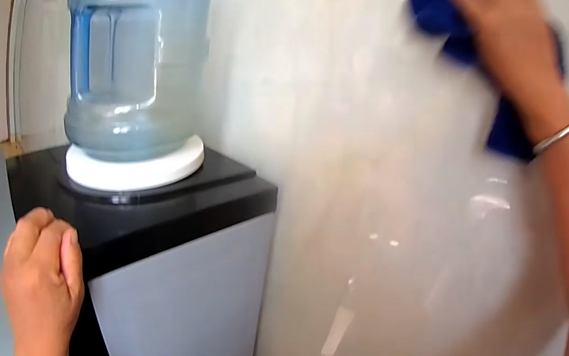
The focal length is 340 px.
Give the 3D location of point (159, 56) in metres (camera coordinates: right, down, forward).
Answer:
(-0.124, -0.123, 0.303)

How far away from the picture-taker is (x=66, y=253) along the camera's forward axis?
21.9 cm

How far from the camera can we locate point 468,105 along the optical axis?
1.014 feet

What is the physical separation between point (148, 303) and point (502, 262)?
40.1 cm

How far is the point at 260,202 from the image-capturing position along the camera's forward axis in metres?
0.402

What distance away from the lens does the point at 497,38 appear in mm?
221

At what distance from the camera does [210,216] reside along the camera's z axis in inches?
13.77

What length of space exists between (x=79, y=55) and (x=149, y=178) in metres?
0.166

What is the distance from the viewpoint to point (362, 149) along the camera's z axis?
40.5cm

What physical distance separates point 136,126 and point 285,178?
22.6 cm

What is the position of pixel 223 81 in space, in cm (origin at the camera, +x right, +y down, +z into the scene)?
(-10.3, -16.4, 54.7)

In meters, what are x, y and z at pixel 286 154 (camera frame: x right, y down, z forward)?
(0.003, -0.035, 0.483)

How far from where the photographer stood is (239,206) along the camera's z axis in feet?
1.228

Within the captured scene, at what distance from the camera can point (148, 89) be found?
31.8cm

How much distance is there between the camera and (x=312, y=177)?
46.0 cm
